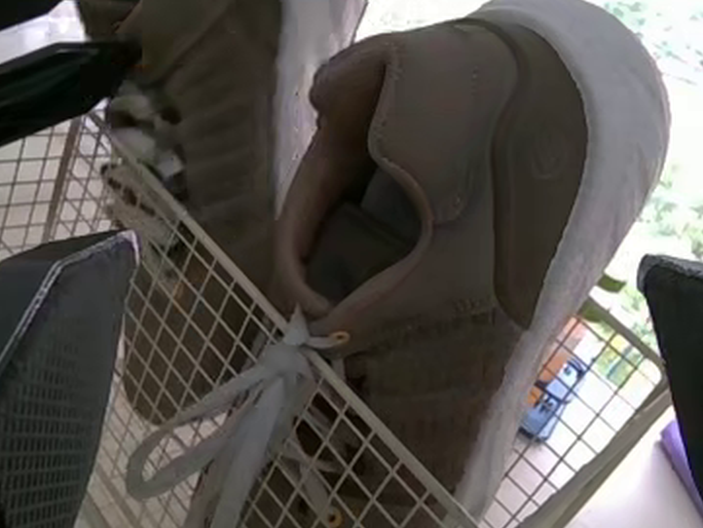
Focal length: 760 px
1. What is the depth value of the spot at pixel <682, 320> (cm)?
about 9 cm
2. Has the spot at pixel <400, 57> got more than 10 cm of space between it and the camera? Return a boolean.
true
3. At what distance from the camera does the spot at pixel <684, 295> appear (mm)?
about 92 mm
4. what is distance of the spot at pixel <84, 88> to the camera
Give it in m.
about 0.27 m
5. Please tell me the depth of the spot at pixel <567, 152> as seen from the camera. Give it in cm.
about 22 cm
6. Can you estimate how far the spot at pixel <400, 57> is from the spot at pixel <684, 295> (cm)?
about 13 cm
